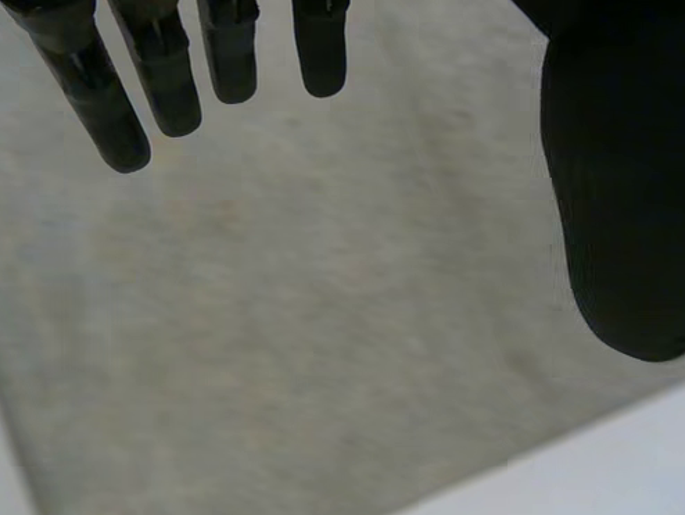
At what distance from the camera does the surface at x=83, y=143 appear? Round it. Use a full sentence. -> The distance between the lens and the surface at x=83, y=143 is 64 cm.
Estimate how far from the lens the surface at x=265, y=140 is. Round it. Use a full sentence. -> The camera is separated from the surface at x=265, y=140 by 67 cm.
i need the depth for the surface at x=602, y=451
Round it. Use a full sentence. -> The camera sees the surface at x=602, y=451 at a depth of 60 cm.
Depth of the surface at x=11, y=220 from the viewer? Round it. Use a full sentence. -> As far as I can tell, the surface at x=11, y=220 is 63 cm from the camera.
